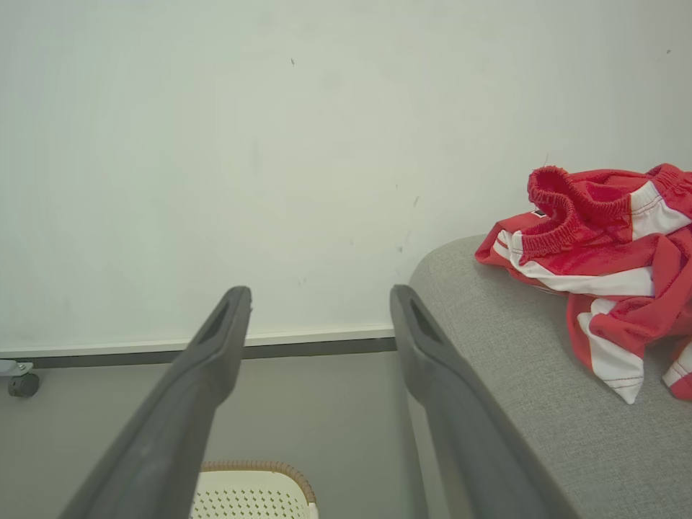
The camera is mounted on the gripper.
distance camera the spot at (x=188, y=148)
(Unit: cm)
about 60.7 cm
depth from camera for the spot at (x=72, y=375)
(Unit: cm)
about 81.0 cm
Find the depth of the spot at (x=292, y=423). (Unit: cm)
about 64.5 cm
